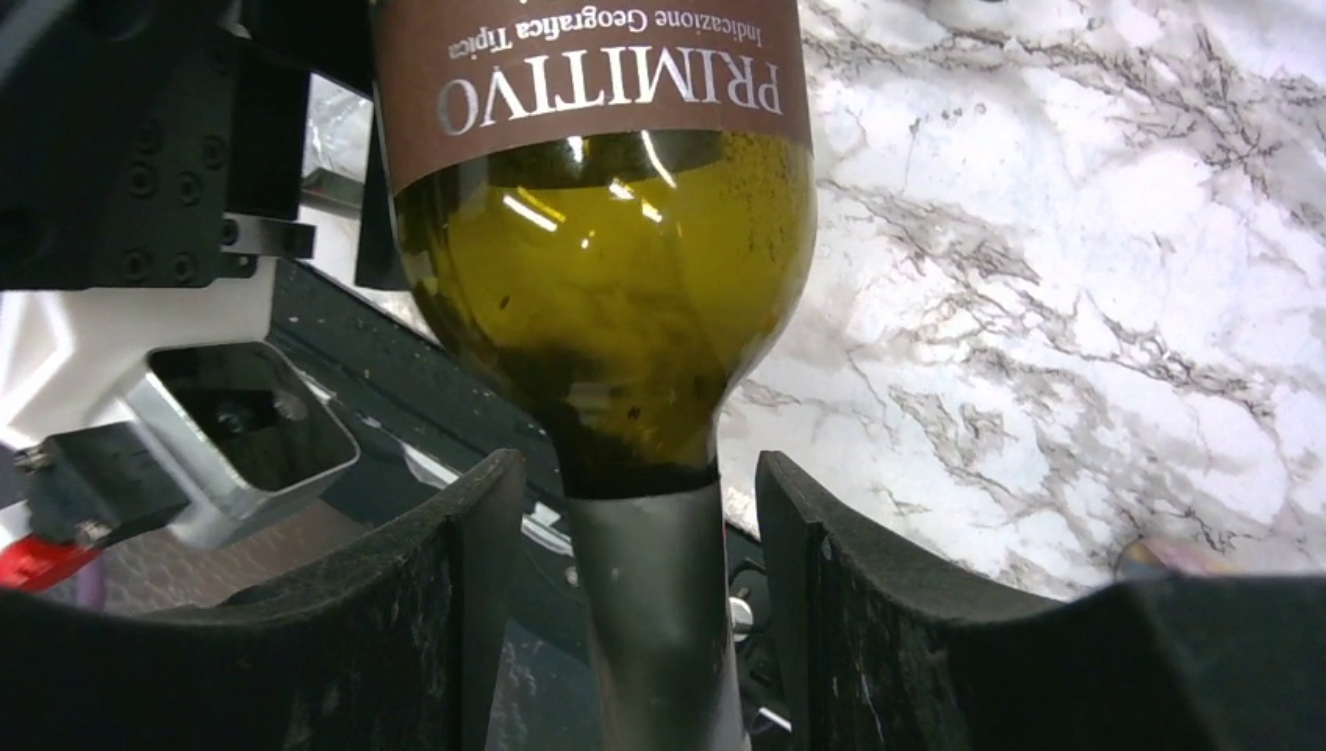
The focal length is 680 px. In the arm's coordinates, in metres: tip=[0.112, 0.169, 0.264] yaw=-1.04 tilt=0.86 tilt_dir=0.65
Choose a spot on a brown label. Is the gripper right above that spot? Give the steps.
Brown label: pixel (508, 74)
Where the gripper would land: (643, 466)
Error right in the picture ≈ -0.009 m
Error up in the picture ≈ 0.064 m
Picture right, in the arm's axes = (cos(yaw), sin(yaw)) = (cos(-1.04), sin(-1.04)) = (0.506, -0.862)
Picture up, in the arm's axes = (-sin(yaw), cos(yaw)) = (0.862, 0.506)
Move = error right × picture right + error up × picture up = -0.009 × (0.506, -0.862) + 0.064 × (0.862, 0.506) = (0.051, 0.040) m
Target = tip + move = (0.112, 0.169) + (0.051, 0.040) = (0.163, 0.209) m
Length of the move = √(0.051² + 0.040²) = 0.065 m
Lined up (within 0.02 m)? 0.065 ≥ 0.02, so no
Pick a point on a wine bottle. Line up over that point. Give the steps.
Wine bottle: pixel (596, 125)
Where the gripper would land: (643, 466)
Error right in the picture ≈ 0.003 m
Error up in the picture ≈ 0.056 m
Picture right, in the arm's axes = (cos(yaw), sin(yaw)) = (cos(-1.04), sin(-1.04)) = (0.506, -0.862)
Picture up, in the arm's axes = (-sin(yaw), cos(yaw)) = (0.862, 0.506)
Move = error right × picture right + error up × picture up = 0.003 × (0.506, -0.862) + 0.056 × (0.862, 0.506) = (0.050, 0.026) m
Target = tip + move = (0.112, 0.169) + (0.050, 0.026) = (0.162, 0.195) m
Length of the move = √(0.050² + 0.026²) = 0.056 m
Already lined up (within 0.02 m)? 0.056 ≥ 0.02, so no
